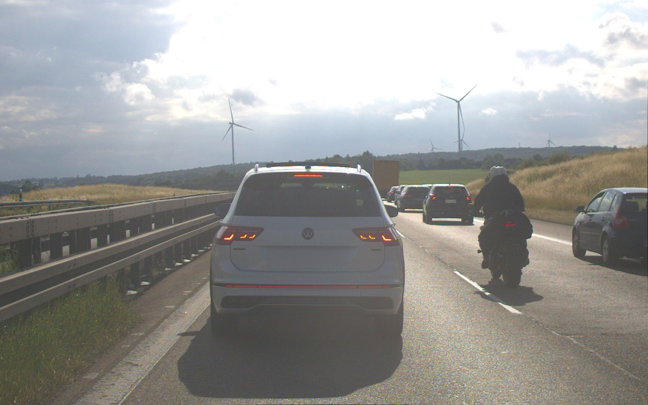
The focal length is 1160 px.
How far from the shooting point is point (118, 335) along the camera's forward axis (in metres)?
10.6

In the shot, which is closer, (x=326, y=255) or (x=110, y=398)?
(x=110, y=398)

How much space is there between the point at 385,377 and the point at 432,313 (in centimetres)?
428

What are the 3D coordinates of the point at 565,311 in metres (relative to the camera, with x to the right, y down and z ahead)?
(2.85, 1.31, 13.56)

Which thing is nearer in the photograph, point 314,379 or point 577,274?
point 314,379

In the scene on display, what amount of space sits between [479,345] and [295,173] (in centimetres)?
232

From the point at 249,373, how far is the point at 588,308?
19.0ft

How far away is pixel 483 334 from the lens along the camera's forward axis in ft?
37.8

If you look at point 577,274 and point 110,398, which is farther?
point 577,274

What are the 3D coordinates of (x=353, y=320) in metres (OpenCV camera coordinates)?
(0.27, 1.06, 10.08)

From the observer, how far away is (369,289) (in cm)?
1010

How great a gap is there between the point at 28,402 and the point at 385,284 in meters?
3.65

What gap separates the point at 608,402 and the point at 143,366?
3.74 m

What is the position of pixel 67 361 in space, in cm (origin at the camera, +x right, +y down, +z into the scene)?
(-191, 122, 870)

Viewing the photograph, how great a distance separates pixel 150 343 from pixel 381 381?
288 centimetres

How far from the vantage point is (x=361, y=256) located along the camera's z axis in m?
10.2

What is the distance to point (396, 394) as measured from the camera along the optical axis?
8.21 meters

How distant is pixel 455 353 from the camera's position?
1029 cm

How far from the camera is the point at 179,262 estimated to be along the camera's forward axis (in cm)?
2164

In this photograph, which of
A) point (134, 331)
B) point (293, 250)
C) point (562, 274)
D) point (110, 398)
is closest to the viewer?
point (110, 398)

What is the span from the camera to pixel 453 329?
1177 cm

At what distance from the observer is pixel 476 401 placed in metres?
7.95

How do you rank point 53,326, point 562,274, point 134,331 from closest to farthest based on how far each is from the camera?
point 53,326
point 134,331
point 562,274
